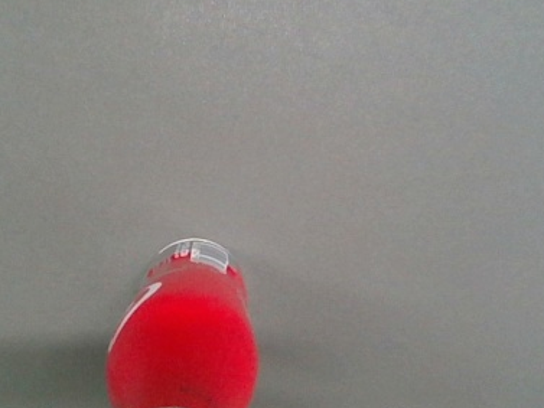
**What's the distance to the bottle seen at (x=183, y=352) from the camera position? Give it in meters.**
~0.147 meters

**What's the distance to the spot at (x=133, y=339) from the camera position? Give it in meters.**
~0.155 meters

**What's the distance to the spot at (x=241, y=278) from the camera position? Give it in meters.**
~0.289 meters

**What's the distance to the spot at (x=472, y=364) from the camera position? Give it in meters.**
~0.318 meters

